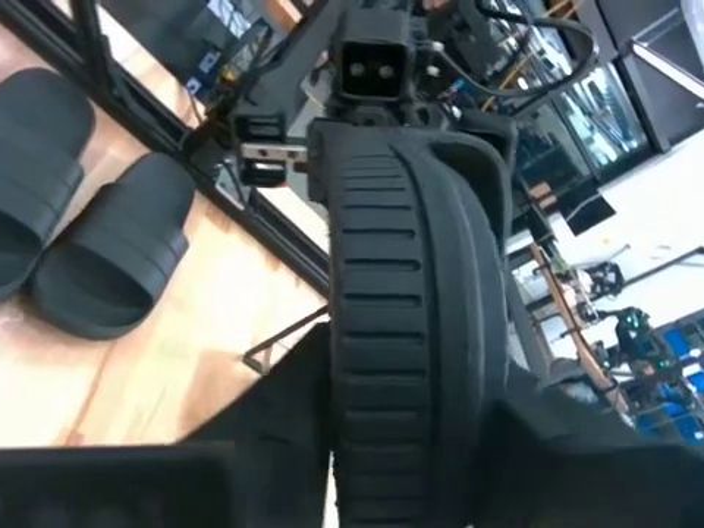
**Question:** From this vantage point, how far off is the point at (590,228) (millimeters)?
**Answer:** 4116 millimeters

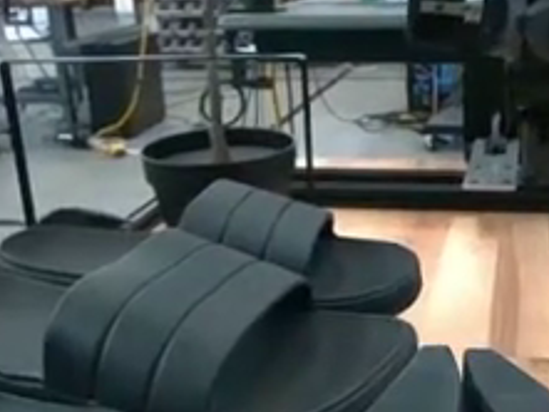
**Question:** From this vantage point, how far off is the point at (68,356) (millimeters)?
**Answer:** 383 millimeters

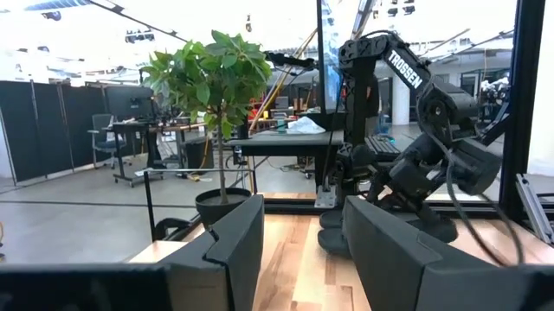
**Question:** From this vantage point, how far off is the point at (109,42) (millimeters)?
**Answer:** 4363 millimeters

